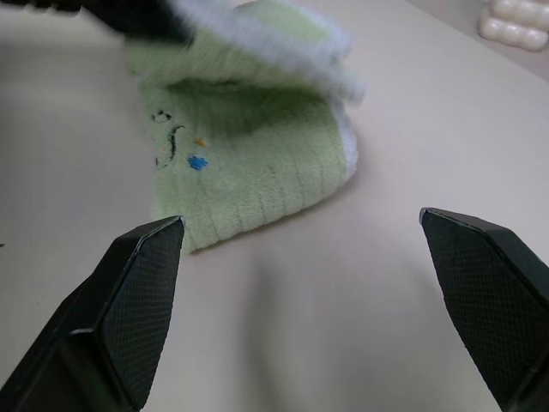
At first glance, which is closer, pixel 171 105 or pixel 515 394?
pixel 515 394

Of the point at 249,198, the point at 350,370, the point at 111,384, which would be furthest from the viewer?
the point at 249,198

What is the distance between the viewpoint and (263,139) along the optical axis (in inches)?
7.25

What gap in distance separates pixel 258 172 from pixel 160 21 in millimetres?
78

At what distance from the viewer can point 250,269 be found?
0.515ft

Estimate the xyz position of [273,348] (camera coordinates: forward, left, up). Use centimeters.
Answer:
(13.6, -0.1, -5.7)

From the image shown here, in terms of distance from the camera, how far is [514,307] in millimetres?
64

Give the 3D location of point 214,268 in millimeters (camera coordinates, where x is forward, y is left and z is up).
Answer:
(155, 25, -29)

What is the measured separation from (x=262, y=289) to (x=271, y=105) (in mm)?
104

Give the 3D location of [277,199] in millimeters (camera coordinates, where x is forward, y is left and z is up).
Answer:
(168, -4, 3)

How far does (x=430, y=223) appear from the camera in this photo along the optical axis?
10.0 centimetres

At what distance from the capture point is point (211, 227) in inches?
6.29

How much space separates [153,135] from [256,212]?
0.254 feet

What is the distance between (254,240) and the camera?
0.547 feet

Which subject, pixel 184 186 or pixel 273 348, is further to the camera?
pixel 184 186

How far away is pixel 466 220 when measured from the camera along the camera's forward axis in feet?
0.279

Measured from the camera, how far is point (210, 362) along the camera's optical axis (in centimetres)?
12.9

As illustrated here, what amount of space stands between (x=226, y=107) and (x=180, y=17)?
74 millimetres

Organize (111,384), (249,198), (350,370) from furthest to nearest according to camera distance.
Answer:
(249,198) > (350,370) > (111,384)

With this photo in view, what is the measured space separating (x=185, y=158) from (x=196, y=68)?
0.169 ft

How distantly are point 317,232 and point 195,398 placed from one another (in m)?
0.092

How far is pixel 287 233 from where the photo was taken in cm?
17.1

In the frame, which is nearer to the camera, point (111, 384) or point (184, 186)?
point (111, 384)
